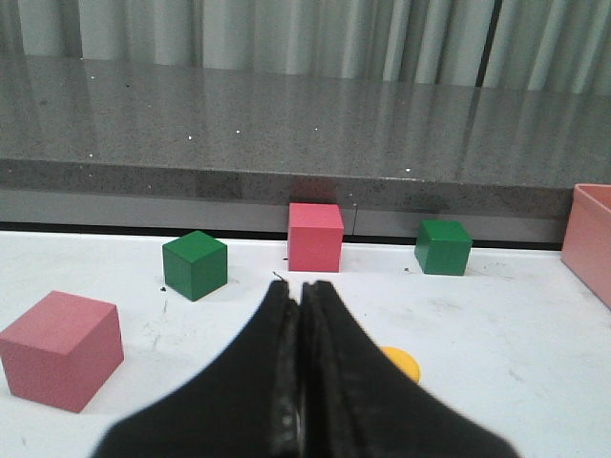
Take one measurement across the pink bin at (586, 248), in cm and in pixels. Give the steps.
Real span ≈ 12.0 cm
Opposite edges: (586, 184), (586, 284)
Apparent span = 284 - 184 = 100 px
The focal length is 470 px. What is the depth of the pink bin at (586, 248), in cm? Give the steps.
Distance = focal length · real span / apparent span = 470 · 12.0 / 100 = 56.4 cm
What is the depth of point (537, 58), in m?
1.148
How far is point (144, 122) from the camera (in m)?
0.697
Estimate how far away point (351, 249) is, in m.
0.593
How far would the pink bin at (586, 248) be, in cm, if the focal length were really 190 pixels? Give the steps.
Distance = focal length · real span / apparent span = 190 · 12.0 / 100 = 22.8 cm
